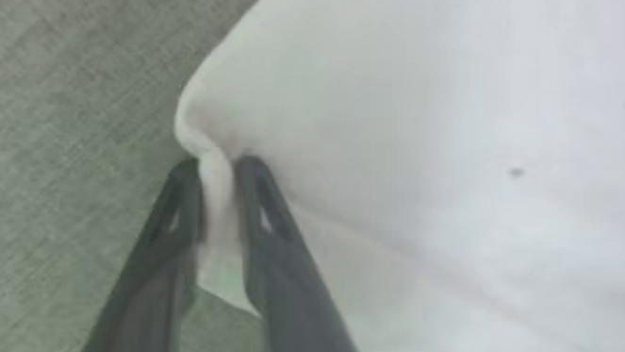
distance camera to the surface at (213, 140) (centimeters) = 9.2
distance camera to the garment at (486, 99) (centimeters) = 9.9
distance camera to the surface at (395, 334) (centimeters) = 11.6
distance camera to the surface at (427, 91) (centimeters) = 9.7
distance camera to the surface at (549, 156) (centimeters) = 10.6
